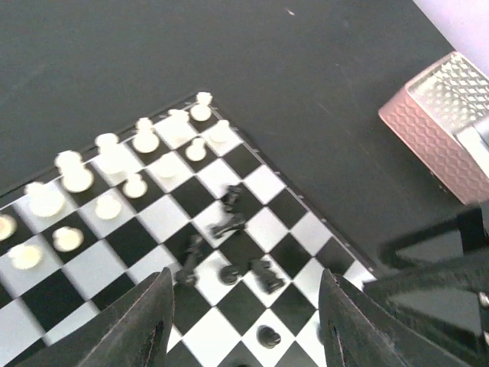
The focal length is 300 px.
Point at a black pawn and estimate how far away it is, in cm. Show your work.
Pixel: (267, 335)
Edge pixels: (258, 328), (276, 346)
Size in the image = sqrt((276 - 258)**2 + (346 - 328)**2) = 25 px
Real size ~ 1.8 cm
Depth = focal length * real size / size in the image = 300 * 1.8 / 25 = 21.6 cm
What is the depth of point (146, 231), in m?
0.241
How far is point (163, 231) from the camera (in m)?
0.245
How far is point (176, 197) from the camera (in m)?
0.260
